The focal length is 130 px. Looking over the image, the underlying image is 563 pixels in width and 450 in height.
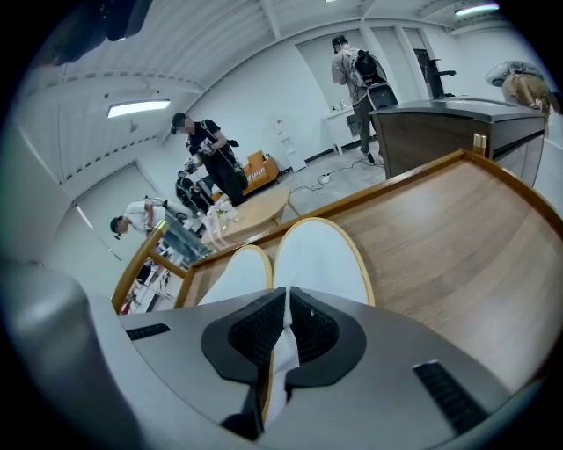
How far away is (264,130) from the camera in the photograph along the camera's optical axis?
252.0cm

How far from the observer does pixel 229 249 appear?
0.817ft

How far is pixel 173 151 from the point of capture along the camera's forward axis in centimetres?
272.1

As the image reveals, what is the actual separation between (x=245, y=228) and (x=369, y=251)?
2.700 feet

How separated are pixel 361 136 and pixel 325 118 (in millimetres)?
1057

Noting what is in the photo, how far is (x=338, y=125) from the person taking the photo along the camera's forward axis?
201.6 centimetres

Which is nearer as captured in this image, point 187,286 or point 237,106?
point 187,286

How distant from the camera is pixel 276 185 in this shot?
2710 millimetres

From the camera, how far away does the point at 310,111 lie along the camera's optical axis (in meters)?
2.20

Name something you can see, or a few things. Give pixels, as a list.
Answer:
- dark counter (449, 124)

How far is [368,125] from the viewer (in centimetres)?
128.5

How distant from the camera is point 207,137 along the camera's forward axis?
108.6 cm

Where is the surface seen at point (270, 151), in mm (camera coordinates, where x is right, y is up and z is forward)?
(-409, 1695, 2814)

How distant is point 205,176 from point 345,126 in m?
3.56

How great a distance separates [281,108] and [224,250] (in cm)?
313.6

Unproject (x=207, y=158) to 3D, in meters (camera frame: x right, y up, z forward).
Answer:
(-0.839, 0.691, 1.170)

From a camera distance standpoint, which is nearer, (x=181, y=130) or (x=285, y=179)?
(x=181, y=130)

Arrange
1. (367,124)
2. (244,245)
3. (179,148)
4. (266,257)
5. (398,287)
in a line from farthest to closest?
(179,148) → (367,124) → (244,245) → (266,257) → (398,287)
